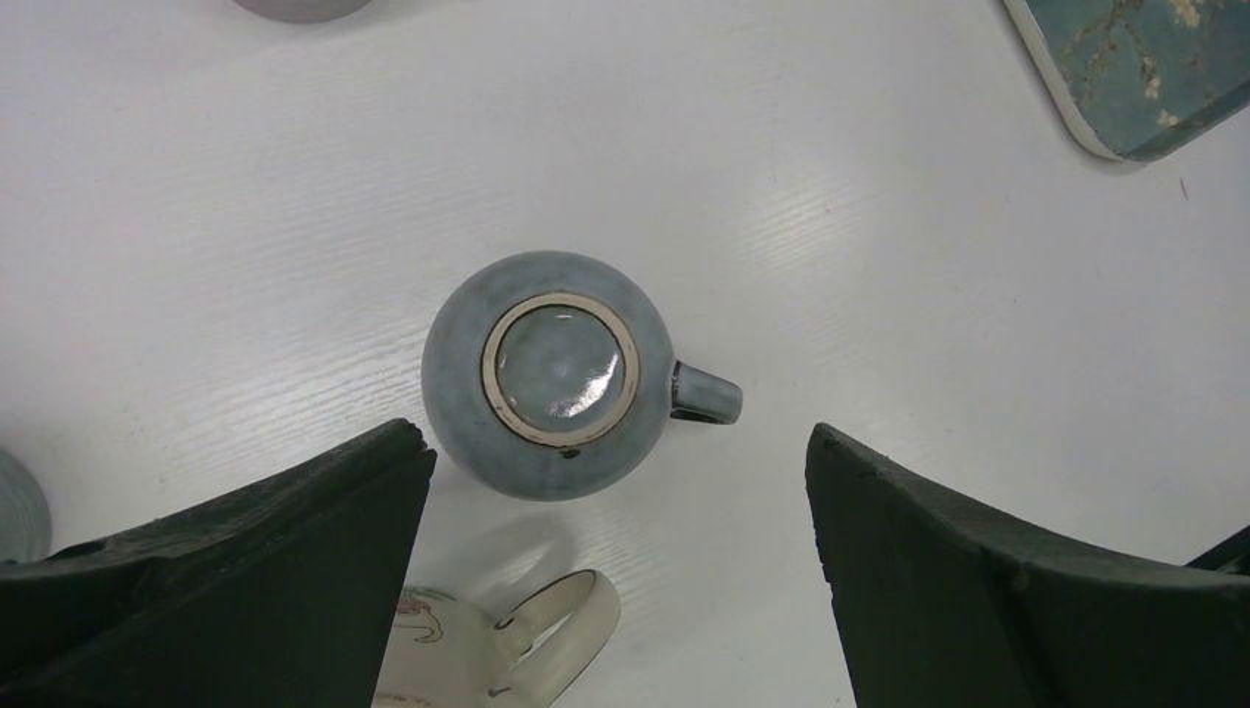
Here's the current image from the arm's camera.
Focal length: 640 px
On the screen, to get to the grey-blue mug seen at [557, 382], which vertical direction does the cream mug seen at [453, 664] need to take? Up.
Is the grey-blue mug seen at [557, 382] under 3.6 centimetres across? No.
